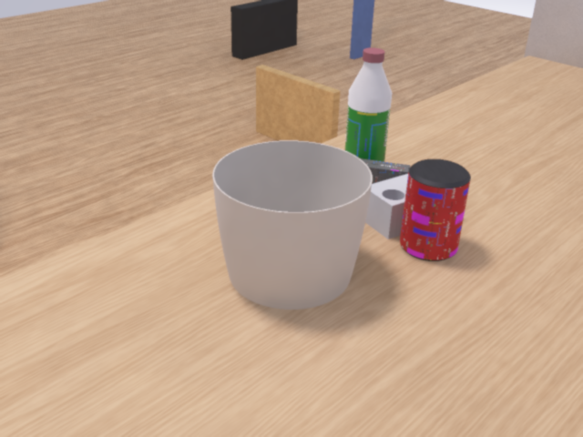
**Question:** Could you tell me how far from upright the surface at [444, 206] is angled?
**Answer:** 0 deg.

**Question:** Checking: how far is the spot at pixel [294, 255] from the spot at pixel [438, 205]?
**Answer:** 20cm.

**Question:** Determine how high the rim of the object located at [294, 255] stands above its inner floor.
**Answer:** 13cm.

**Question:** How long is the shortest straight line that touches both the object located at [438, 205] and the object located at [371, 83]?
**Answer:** 14cm.

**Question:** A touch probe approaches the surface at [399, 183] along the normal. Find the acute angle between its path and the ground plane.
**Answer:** 90 deg.

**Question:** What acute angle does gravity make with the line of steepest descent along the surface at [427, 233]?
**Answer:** 0 deg.

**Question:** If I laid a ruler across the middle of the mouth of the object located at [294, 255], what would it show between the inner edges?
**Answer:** 17cm.

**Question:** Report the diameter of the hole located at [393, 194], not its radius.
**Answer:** 3cm.

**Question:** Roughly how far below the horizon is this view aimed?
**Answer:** 31 deg.

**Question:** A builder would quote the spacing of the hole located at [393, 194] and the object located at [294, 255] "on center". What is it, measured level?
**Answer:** 17cm.

